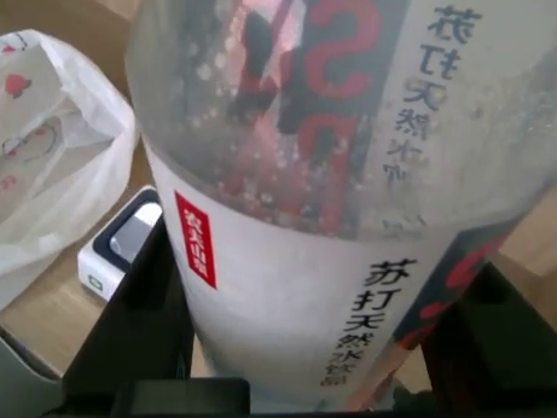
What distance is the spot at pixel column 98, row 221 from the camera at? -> About 451 mm
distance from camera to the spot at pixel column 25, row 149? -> About 488 mm
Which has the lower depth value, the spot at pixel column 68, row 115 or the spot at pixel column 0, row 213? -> The spot at pixel column 0, row 213
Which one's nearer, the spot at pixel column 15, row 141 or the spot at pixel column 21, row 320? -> The spot at pixel column 21, row 320
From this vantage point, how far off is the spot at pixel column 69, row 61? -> About 465 mm
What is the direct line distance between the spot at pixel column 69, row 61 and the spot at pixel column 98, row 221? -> About 200 mm
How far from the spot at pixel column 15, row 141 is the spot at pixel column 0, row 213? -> About 105 mm
